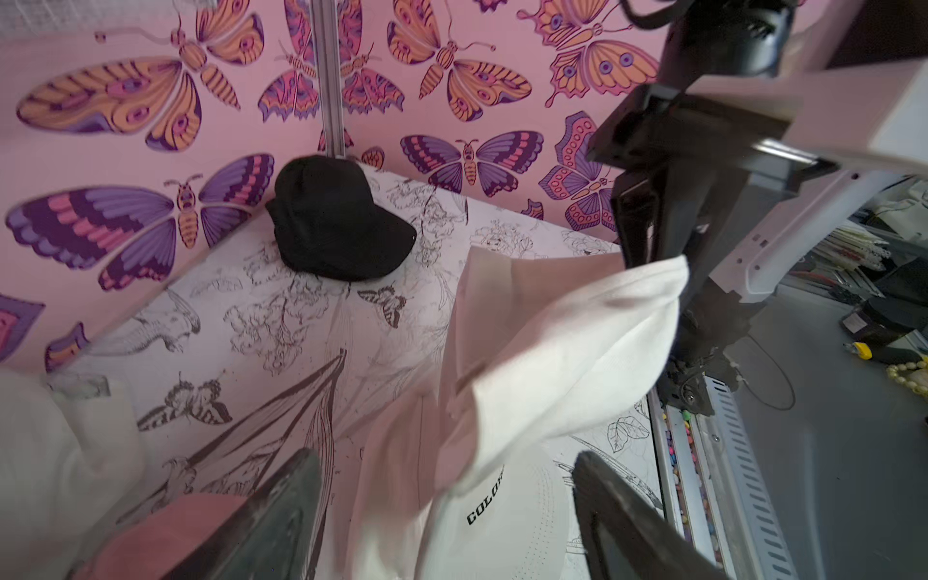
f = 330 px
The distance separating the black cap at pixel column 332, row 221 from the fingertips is 44.9 cm.
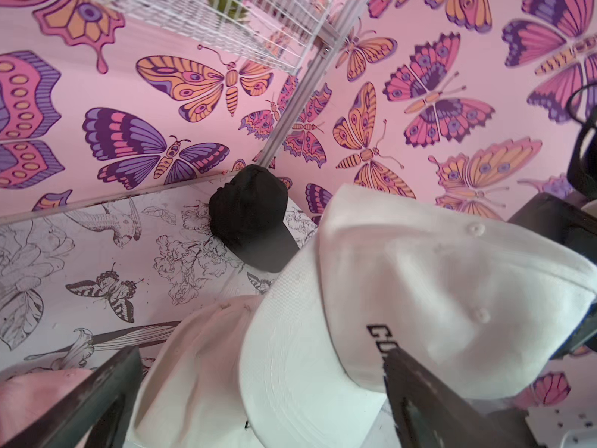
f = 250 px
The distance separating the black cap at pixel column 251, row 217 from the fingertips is 40.6 cm.
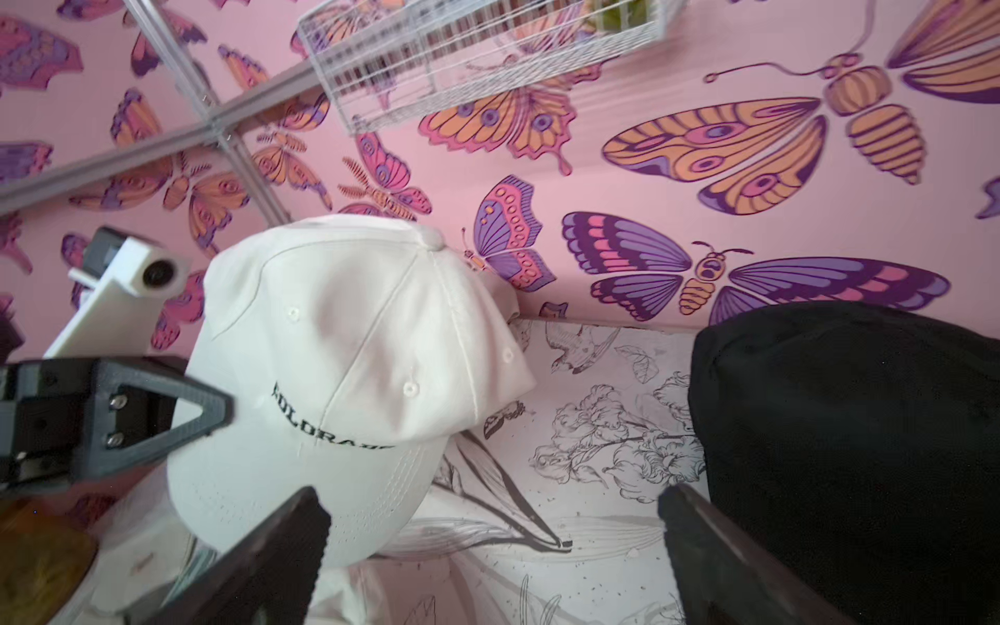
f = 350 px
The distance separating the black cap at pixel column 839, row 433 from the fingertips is 24.4 cm.
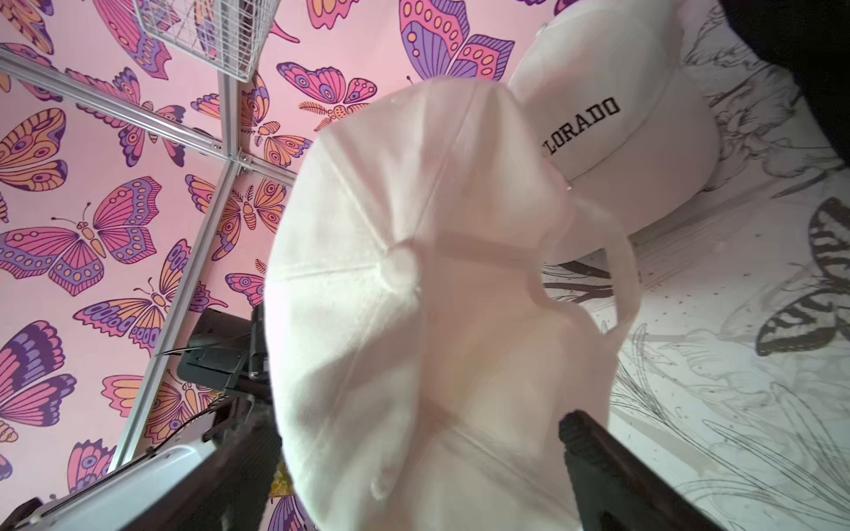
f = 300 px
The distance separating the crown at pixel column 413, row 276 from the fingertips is 4.7 cm.
